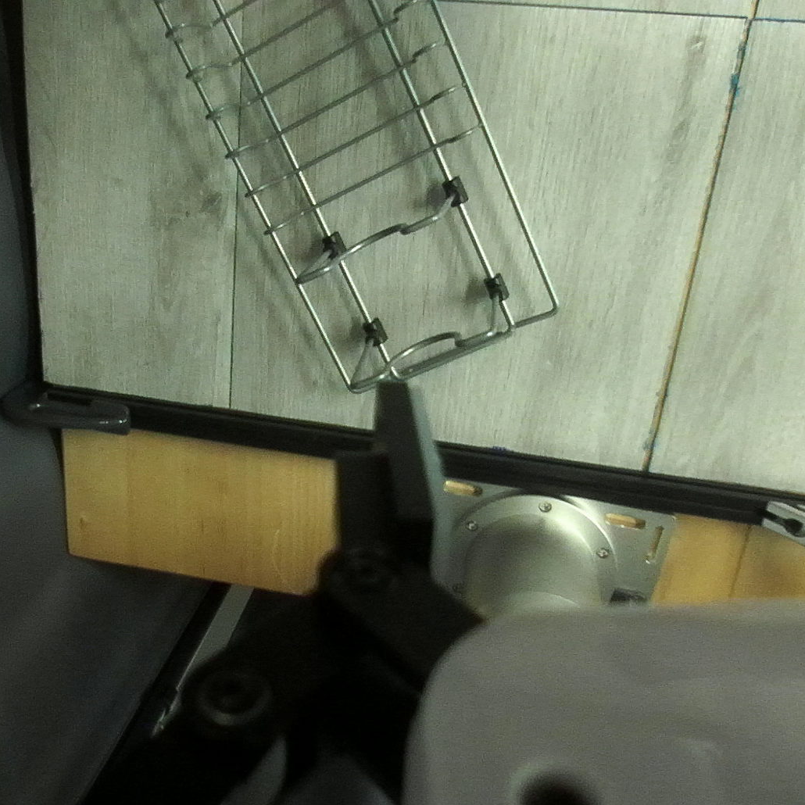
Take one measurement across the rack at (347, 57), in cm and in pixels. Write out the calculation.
Real span ≈ 16.7 cm
Opposite edges: (251, 203), (480, 106)
Span in pixels = √((480 - 251)² + (203 - 106)²) = 249 px
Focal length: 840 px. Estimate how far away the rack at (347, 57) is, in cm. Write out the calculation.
Depth = focal length · real span / span in pixels = 840 · 16.7 / 249 = 56.3 cm
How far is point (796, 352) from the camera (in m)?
0.553
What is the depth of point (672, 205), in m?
0.538
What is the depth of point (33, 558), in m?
0.681
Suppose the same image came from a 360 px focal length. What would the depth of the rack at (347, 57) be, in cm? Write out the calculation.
Depth = focal length · real span / span in pixels = 360 · 16.7 / 249 = 24.1 cm
